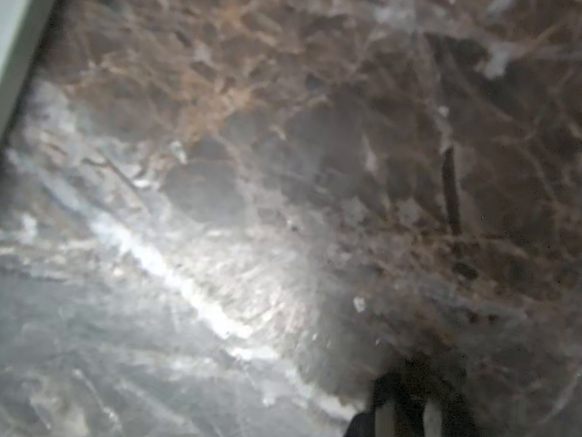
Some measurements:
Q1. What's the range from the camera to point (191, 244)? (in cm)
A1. 9.6

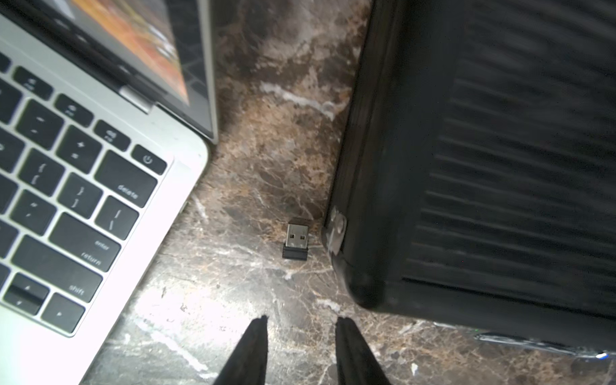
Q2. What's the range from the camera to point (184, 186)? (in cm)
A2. 11.3

